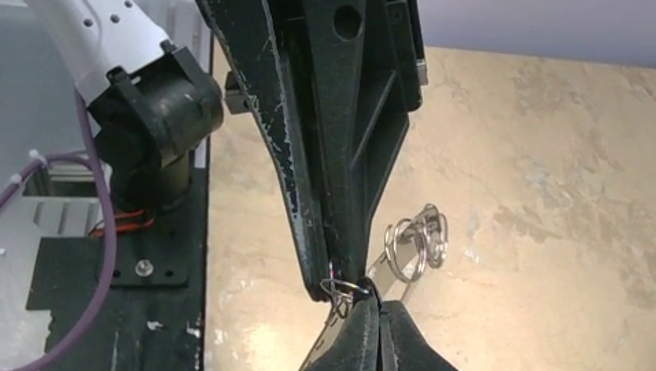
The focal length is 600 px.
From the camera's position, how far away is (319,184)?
0.588 feet

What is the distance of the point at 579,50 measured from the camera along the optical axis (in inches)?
33.10

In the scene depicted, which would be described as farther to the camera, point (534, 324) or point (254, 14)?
point (534, 324)

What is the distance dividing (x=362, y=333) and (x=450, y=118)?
1.997ft

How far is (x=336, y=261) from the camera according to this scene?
179mm

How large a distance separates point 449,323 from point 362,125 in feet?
1.210

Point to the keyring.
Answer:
[341,289]

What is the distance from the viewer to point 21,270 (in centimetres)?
48.6

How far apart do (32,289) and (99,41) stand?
0.197 m

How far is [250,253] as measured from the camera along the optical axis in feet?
1.751

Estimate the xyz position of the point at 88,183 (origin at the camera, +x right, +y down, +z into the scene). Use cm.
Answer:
(-20.9, -0.2, 54.7)

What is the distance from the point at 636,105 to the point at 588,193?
21.2 cm

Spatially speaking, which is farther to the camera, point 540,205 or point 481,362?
point 540,205

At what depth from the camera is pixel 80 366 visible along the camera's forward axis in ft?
1.463

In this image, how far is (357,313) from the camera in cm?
12.1

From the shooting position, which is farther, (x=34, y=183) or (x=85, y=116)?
(x=34, y=183)

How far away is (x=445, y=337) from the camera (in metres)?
0.509

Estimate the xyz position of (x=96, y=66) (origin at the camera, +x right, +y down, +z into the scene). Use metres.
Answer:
(-0.159, -0.082, 0.431)
